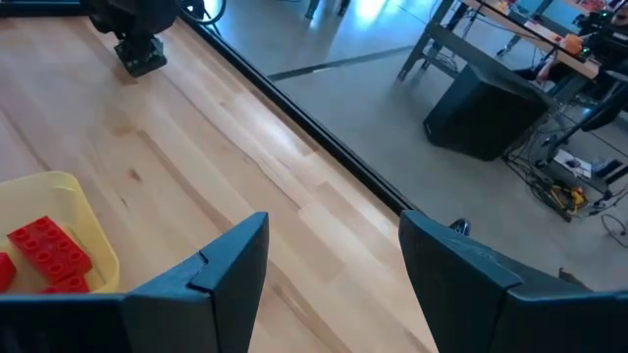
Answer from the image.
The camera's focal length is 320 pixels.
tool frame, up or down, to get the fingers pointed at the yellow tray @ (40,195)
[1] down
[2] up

1

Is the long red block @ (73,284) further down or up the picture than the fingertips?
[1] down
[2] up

1

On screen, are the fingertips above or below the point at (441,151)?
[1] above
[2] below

2

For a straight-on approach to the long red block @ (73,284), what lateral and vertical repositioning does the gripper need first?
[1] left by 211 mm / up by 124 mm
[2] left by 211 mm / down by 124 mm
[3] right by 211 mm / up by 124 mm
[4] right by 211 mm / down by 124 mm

2

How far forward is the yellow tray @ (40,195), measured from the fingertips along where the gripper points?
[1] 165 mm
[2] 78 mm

1

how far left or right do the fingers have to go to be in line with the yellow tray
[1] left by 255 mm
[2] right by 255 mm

1

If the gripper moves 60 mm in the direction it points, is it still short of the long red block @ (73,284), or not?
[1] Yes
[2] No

1

